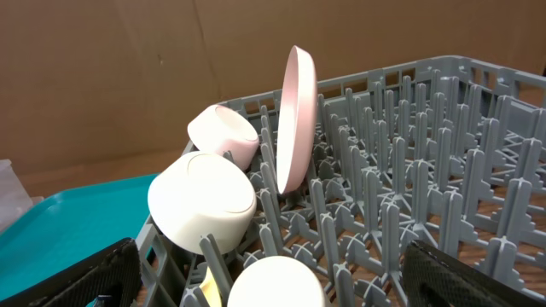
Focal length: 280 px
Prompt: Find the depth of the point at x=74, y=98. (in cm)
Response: about 62.1 centimeters

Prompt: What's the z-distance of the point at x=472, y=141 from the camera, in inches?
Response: about 15.4 inches

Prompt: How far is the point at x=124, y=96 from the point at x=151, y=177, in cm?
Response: about 21.3 centimeters

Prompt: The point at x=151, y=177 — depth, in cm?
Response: about 52.7 centimeters

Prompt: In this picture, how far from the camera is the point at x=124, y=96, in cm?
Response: about 60.9 centimeters

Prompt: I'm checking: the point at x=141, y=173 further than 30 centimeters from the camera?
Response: yes

